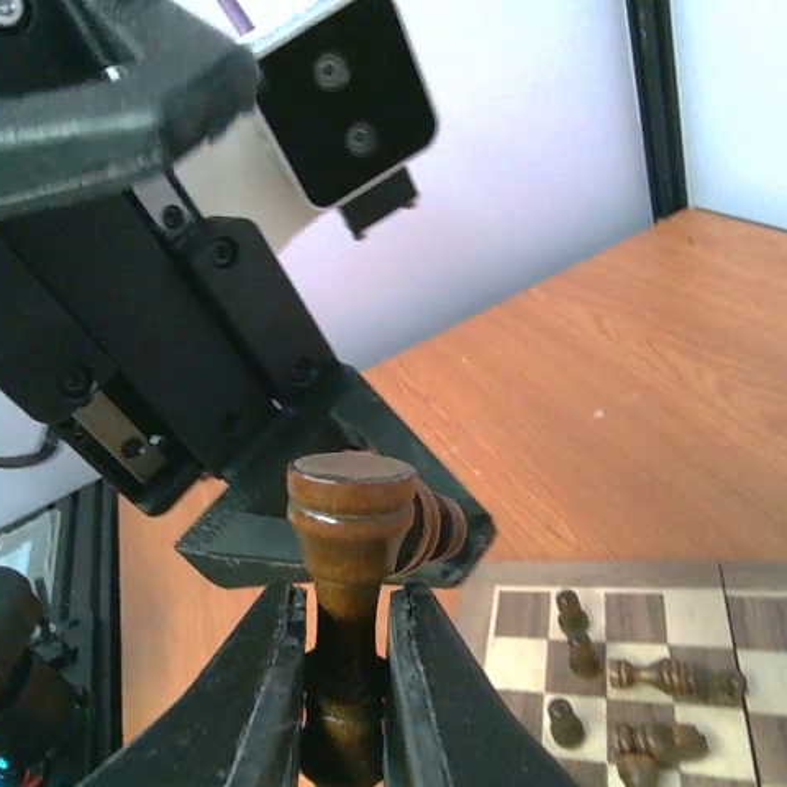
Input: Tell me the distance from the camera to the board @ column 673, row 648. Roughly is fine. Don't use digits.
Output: thirty-two centimetres
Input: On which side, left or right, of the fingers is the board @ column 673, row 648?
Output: right
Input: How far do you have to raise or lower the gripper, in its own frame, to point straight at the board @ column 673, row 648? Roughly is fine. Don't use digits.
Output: down by nineteen centimetres
